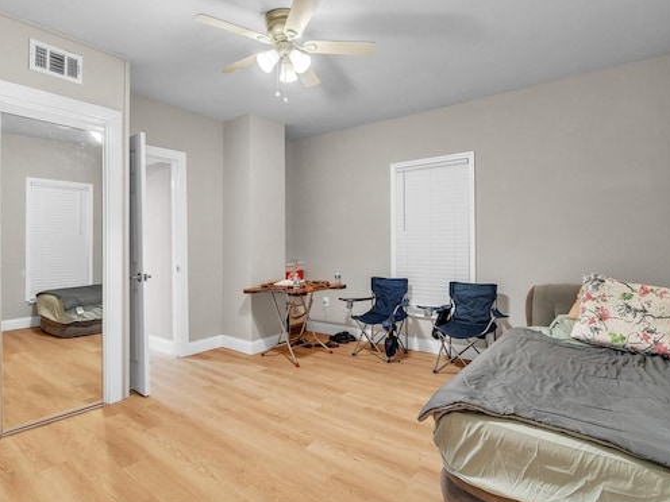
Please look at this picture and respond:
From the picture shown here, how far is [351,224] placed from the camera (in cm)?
509

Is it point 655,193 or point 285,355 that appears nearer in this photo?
point 655,193

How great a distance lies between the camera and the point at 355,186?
16.5 ft

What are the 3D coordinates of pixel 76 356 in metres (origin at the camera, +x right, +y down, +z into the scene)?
(-1.99, 0.81, 2.93)

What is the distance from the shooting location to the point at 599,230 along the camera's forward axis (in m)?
3.49

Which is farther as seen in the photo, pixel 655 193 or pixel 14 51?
pixel 655 193

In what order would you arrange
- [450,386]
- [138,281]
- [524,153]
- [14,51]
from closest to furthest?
[450,386] → [14,51] → [138,281] → [524,153]

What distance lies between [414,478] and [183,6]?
3105 mm

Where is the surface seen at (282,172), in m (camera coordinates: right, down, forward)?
(-0.65, -0.99, 4.79)

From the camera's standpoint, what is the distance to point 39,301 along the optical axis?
270 centimetres

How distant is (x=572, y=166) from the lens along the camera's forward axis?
3605 mm

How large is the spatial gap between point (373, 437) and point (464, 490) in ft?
2.73

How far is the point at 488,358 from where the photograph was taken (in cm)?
256

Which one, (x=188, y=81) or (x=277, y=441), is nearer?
(x=277, y=441)

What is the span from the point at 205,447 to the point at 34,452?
3.35 ft

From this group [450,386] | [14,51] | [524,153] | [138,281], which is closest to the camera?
[450,386]

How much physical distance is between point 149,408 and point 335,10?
3148mm

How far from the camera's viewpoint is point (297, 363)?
402cm

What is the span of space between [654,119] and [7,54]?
4843mm

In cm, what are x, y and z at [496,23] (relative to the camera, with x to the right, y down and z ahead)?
(109, -155, 263)

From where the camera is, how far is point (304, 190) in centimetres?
554

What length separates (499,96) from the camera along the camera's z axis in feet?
13.0

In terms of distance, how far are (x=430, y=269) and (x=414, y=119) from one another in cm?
176
